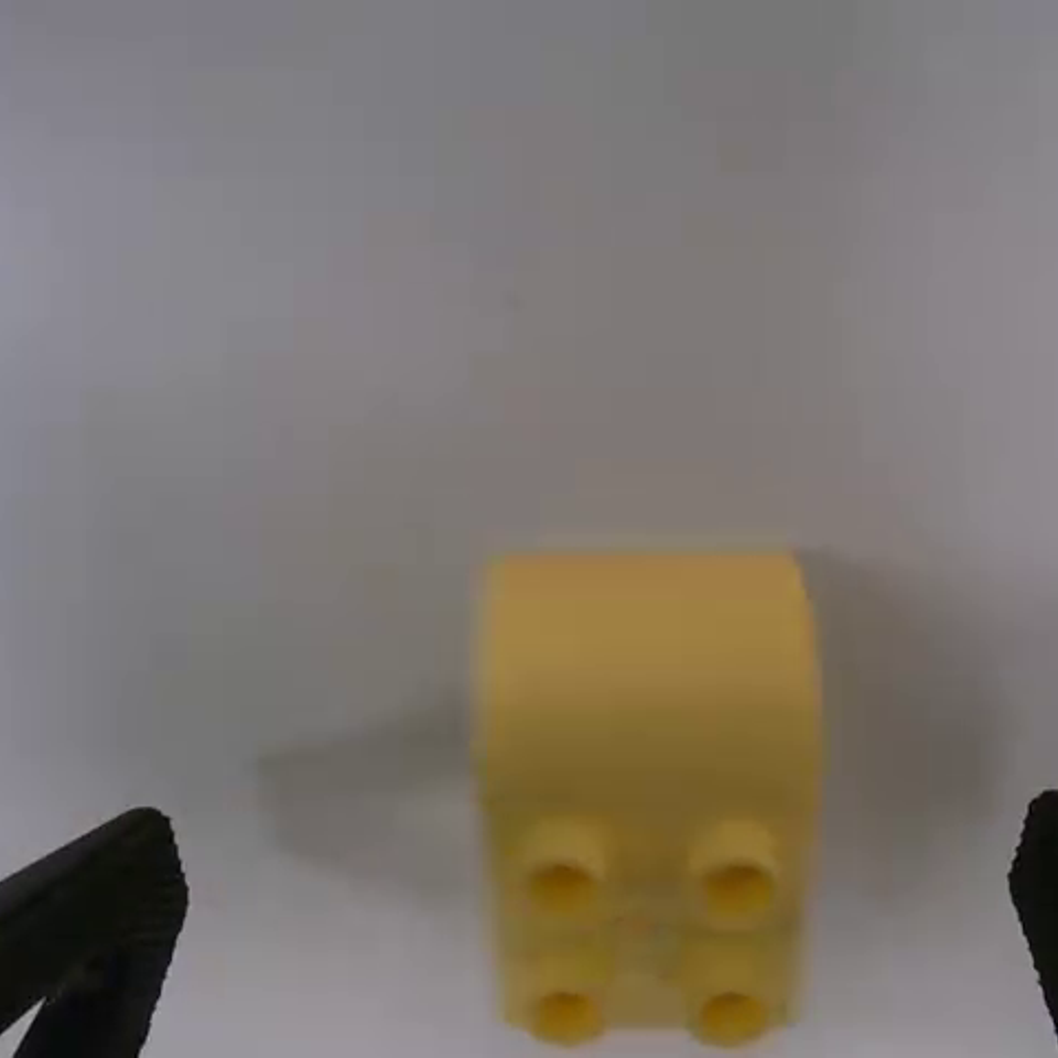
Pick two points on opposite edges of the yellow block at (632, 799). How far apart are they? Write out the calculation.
Actual size ≈ 3.0 cm
Opposite edges: (481, 799), (816, 799)
Size in pixels = 816 - 481 = 335 px
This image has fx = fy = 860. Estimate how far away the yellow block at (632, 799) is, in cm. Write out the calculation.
Depth = focal length · actual size / size in pixels = 860 · 3.0 / 335 = 7.7 cm
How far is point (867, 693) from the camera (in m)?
0.10
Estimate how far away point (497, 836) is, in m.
0.08
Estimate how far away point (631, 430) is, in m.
0.09
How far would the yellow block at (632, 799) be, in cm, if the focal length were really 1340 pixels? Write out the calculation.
Depth = focal length · actual size / size in pixels = 1340 · 3.0 / 335 = 12.0 cm
